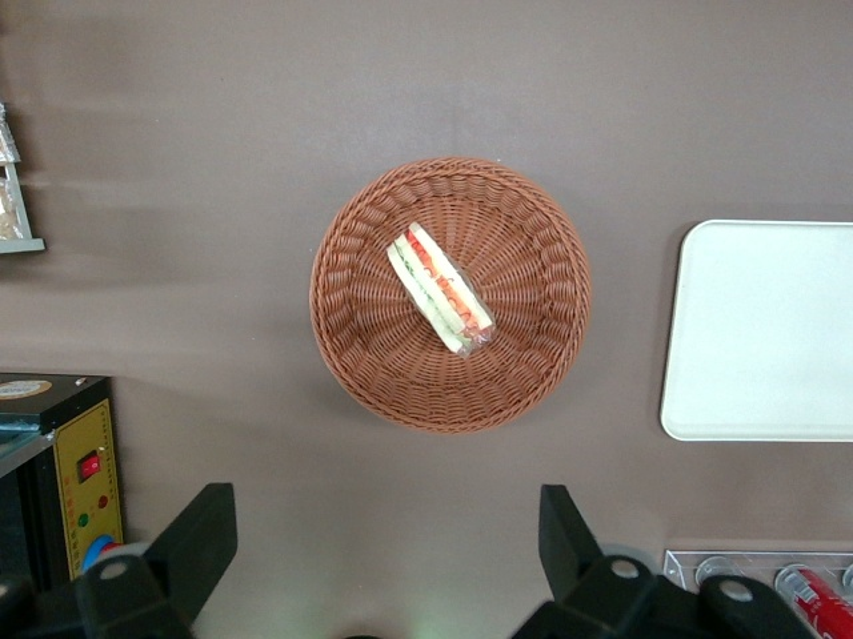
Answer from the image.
Operator: To turn away from the cream-white tray at (767, 334), should the wrist camera pan right or left? Answer in JSON.
Robot: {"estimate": "left"}
Operator: If the robot turns its camera a little to the left, does the cream-white tray at (767, 334) move toward the middle of the view? Answer in JSON.
Robot: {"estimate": "no"}
